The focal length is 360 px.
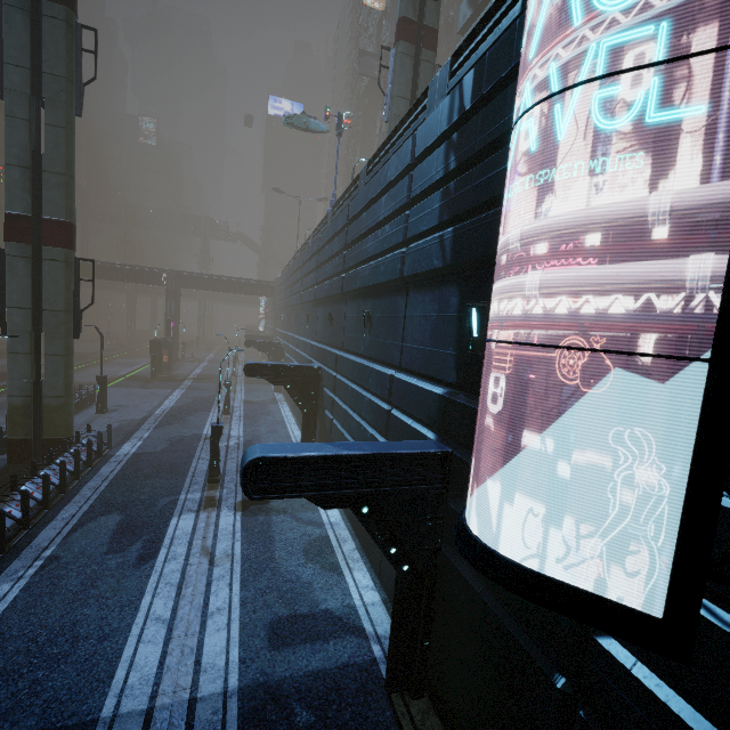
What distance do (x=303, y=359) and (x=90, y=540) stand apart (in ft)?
46.6

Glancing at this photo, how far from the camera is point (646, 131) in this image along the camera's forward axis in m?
3.70

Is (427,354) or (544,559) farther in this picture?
(427,354)

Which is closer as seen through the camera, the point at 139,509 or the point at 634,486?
the point at 634,486

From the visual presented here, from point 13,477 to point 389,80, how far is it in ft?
74.9

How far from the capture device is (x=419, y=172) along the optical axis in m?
8.55

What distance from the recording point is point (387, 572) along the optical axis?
9.66m

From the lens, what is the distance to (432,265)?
769 centimetres

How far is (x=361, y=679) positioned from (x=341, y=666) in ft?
1.54

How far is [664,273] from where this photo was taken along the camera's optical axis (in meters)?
3.61

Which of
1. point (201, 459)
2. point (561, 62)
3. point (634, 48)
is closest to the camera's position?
point (634, 48)

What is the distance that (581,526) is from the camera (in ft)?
13.7

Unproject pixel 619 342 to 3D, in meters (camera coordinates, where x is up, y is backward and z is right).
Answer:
(0.24, -4.00, 2.79)

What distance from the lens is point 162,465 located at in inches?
651

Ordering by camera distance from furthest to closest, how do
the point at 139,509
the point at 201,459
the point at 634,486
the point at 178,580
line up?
the point at 201,459 → the point at 139,509 → the point at 178,580 → the point at 634,486

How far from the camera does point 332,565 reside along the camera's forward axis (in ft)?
35.2

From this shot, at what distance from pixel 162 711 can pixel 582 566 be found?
748cm

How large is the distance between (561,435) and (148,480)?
1592 cm

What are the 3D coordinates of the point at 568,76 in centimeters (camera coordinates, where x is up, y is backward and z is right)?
(362, -458, 256)

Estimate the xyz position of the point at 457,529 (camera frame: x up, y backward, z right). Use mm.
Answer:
(-1882, -4168, 1062)

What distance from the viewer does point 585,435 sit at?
14.7ft

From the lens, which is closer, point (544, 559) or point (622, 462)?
point (622, 462)

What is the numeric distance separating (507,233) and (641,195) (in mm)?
1478
